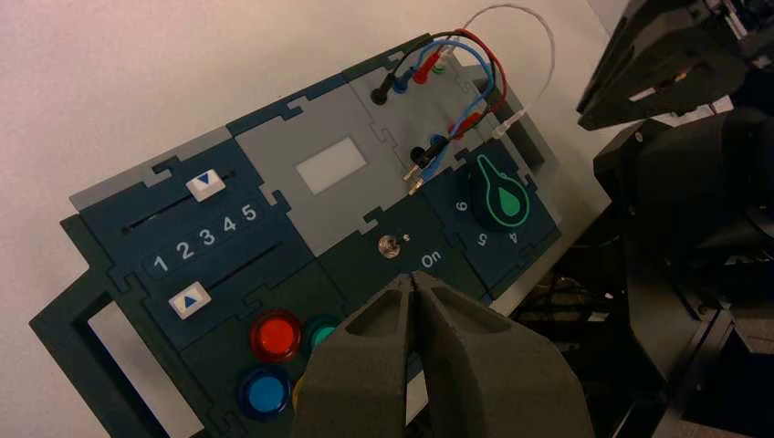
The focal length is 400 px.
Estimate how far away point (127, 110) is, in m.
0.323
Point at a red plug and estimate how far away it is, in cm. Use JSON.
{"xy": [420, 77], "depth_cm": 32.7}
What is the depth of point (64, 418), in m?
0.267
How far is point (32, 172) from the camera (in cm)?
29.0
